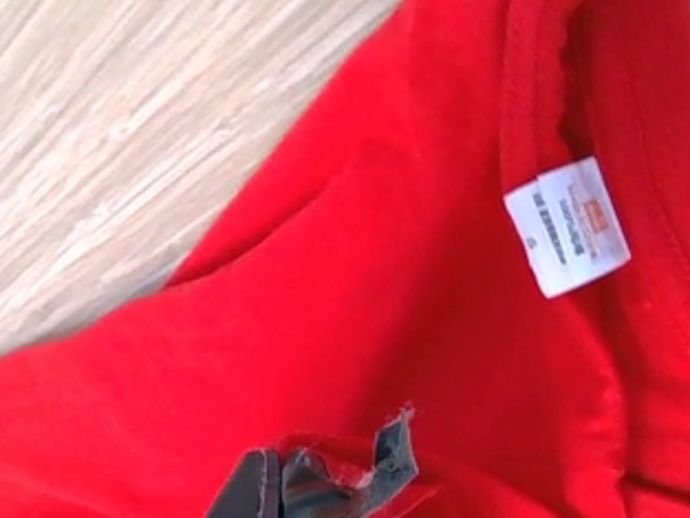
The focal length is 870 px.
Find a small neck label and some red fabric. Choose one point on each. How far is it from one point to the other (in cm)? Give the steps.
Small neck label: at (563, 210), depth ≈ 18.8 cm
Red fabric: at (655, 463), depth ≈ 21.9 cm
Difference across the image ≈ 6.8 cm
Depth difference = 21.9 - 18.8 = 3.1 cm
Total distance = √(difference across the image² + depth difference²) = √(6.8² + 3.1²) = 7.5 cm
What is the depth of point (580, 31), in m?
0.189
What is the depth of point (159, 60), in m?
0.281
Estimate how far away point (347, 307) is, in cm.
25.0
